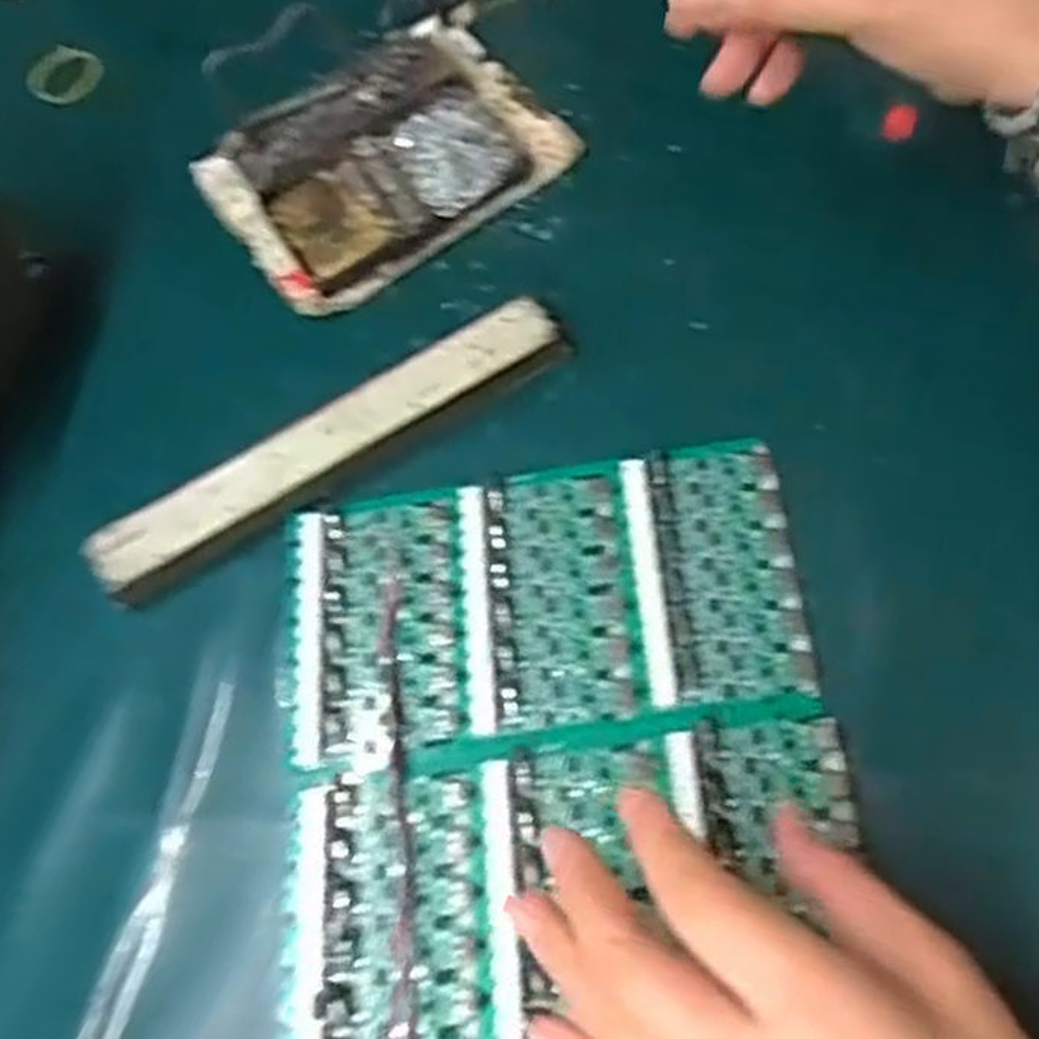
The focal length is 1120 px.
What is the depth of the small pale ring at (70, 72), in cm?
58.0
